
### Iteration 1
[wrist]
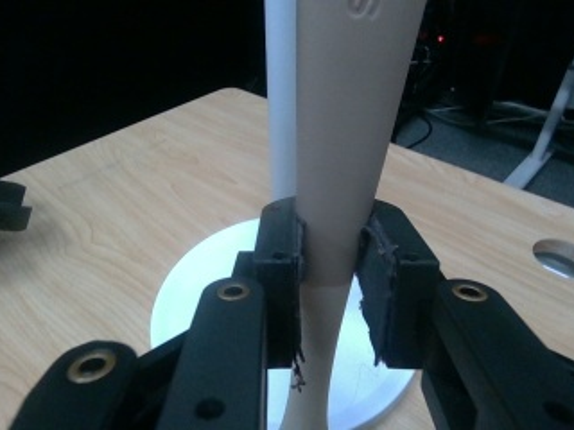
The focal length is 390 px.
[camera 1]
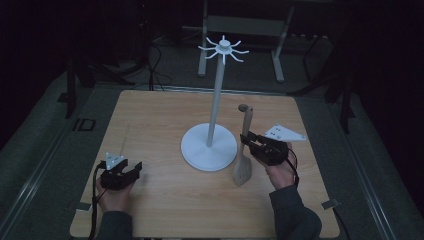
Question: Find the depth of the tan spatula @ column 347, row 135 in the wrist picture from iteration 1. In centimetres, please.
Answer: 7.3 cm.

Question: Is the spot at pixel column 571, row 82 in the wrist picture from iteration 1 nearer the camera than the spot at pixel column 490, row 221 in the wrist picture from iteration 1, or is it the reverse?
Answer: The spot at pixel column 490, row 221 in the wrist picture from iteration 1.


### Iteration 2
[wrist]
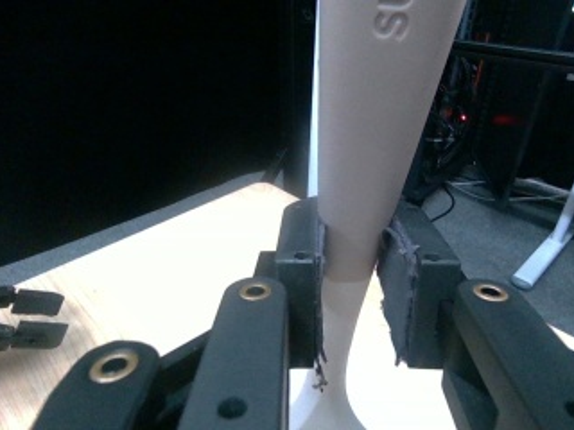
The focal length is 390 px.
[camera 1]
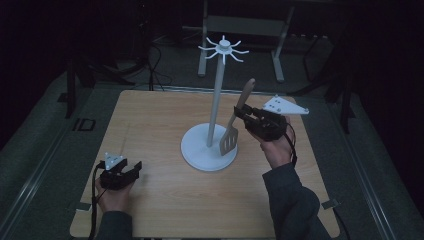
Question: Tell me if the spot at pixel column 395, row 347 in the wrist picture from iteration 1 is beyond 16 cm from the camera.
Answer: No.

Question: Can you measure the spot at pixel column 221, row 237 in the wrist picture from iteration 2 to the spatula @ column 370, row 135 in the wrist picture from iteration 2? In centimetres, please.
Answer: 52.7 cm.

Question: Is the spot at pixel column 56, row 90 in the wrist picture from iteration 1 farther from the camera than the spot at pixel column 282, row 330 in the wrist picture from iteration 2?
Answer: Yes.

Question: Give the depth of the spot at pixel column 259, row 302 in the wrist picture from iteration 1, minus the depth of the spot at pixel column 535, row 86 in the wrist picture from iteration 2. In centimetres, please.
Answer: -124.3 cm.

